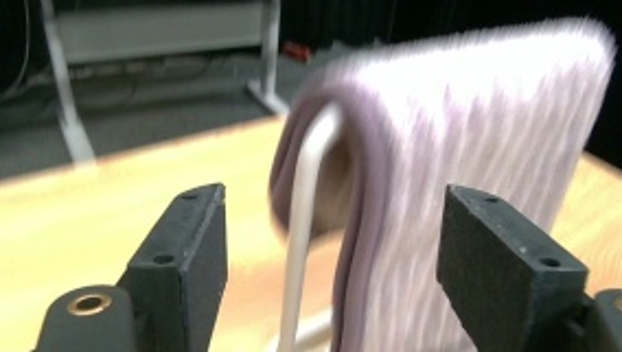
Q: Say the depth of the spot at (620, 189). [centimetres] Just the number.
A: 49.5
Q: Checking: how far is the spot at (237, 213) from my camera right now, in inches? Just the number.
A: 15.6
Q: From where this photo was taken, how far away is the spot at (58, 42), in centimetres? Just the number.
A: 140.5
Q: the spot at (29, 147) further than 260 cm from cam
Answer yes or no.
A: No
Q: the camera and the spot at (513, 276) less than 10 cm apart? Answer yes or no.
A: Yes
